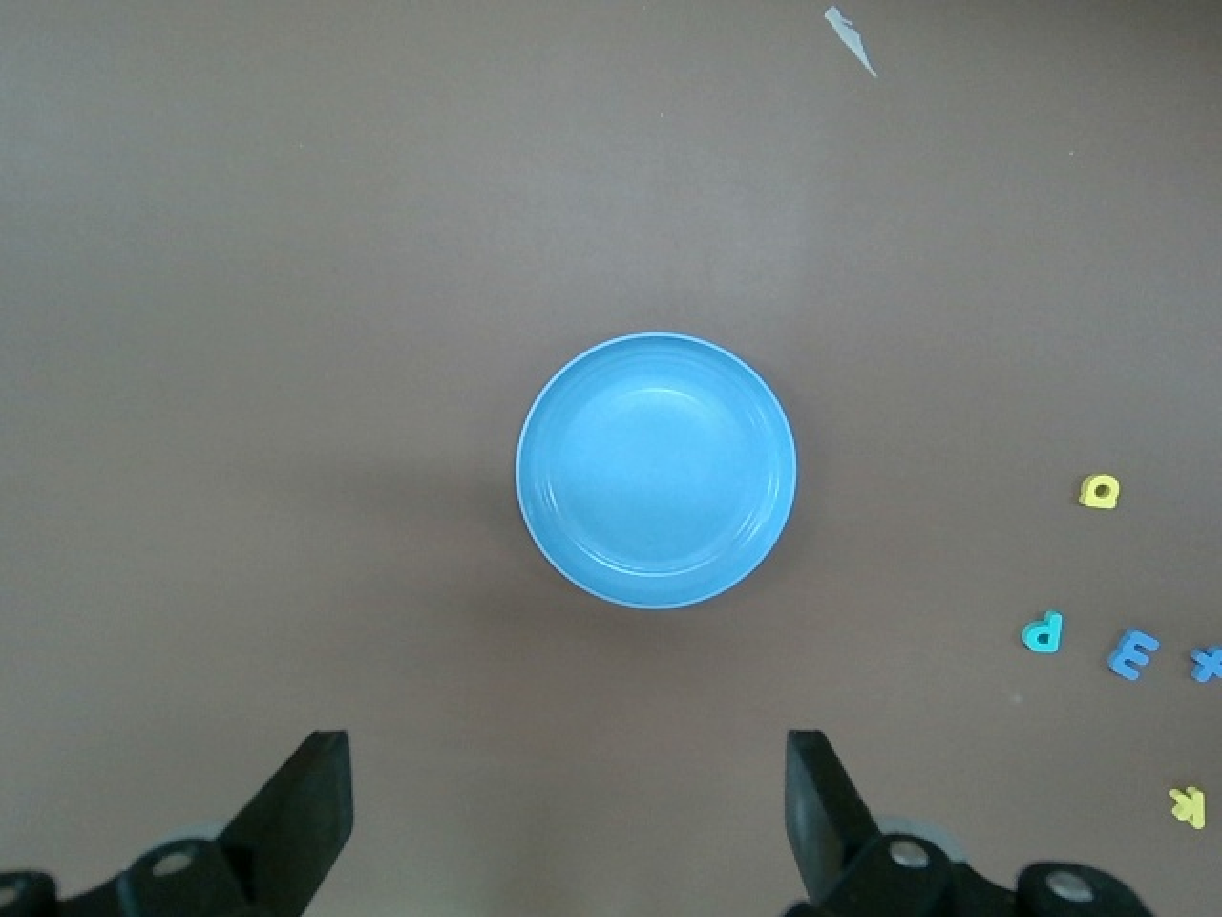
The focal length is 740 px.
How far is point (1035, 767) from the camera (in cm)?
58.7
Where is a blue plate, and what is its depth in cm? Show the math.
Position in the image: (655, 447)
Endpoints: (558, 373), (753, 567)
Size in the image = √((753 - 558)² + (567 - 373)²) = 275 px
Actual size ≈ 19.6 cm
Depth = focal length · actual size / size in the image = 740 · 19.6 / 275 = 52.7 cm
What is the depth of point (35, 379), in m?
0.531
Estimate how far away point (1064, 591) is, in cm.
56.1
